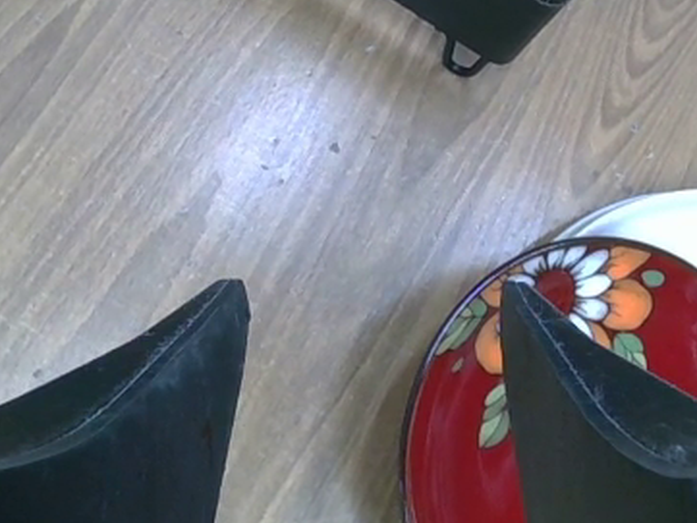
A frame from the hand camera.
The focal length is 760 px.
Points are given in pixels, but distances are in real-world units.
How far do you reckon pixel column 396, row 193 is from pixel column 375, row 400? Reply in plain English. Approximately 8.1 cm.
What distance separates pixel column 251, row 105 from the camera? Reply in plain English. Pixel column 251, row 105 sits about 29.7 cm away.
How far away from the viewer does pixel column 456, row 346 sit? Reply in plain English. That's 25.6 cm.
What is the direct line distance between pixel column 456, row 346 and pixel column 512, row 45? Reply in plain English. That's roughly 11.2 cm.
